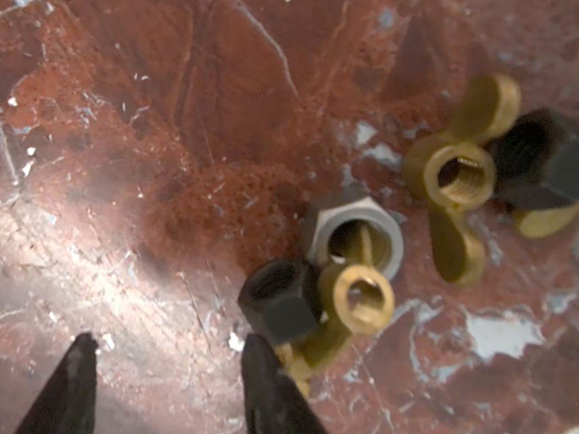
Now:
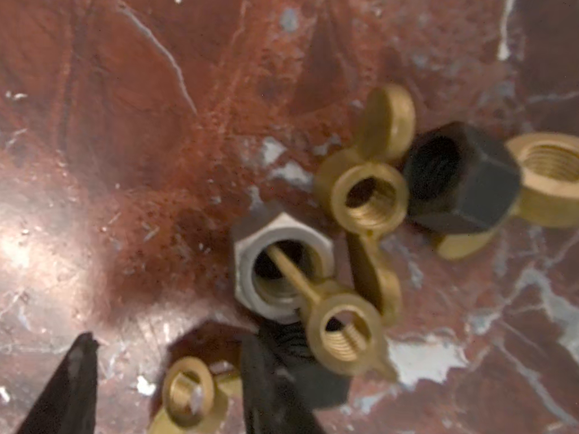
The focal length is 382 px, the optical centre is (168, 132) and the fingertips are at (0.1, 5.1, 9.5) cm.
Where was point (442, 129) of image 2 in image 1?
[528, 115]
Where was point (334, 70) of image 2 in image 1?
[425, 63]
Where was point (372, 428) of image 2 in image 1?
[448, 398]
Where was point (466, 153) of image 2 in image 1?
[555, 134]
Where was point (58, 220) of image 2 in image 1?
[169, 187]
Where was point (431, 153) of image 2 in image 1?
[517, 138]
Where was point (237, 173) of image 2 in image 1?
[332, 152]
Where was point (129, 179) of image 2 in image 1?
[234, 153]
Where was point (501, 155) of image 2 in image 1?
out of view
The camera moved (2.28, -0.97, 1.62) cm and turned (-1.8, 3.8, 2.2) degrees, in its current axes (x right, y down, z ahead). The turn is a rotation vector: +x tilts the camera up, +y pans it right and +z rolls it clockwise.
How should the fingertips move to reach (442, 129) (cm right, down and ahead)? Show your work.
In image 1: (528, 115)
Lens distortion: small
Corrected for the turn = (528, 115) rotated by (1.8, -3.8, -2.2) degrees = (483, 92)
Shift in x = 483 - 442 = 41 px
Pixels from centre = 483 - 168 = 315 px
Depth = (focal length * move right - pixels from centre * move ahead) / shift = (382 * 2.28 - 315 * 1.62) / 41 = (870.96 - 510.3) / 41 = 360.66 / 41 = 8.8 cm
Right of the camera = (x - centre x) * depth / focal length = (442 - 168) * 8.8 / 382 = 6.3 cm
Down from the camera = (y - centre y) * depth / focal length = (129 - 132) * 8.8 / 382 = -0.1 cm
From the fingertips = (right, down, depth) - fingertips = (6.3, -0.1, 8.8) - (0.1, 5.1, 9.5) = (6.2, -5.2, -0.7) cm
Between the fingers? no
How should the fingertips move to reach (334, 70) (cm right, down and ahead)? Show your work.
In image 1: (425, 63)
Lens distortion: small
Corrected for the turn = (425, 63) rotated by (1.8, -3.8, -2.2) degrees = (388, 45)
Shift in x = 388 - 334 = 54 px
Pixels from centre = 388 - 168 = 220 px
Depth = (focal length * move right - pixels from centre * move ahead) / shift = (382 * 2.28 - 220 * 1.62) / 54 = (870.96 - 356.4) / 54 = 514.56 / 54 = 9.5 cm
Right of the camera: about 4.2 cm
Down from the camera: about -1.4 cm
From the fingertips = (right, down, depth) - fingertips = (4.2, -1.4, 9.5) - (0.1, 5.1, 9.5) = (4.1, -6.5, 0.0) cm
Between the fingers? no
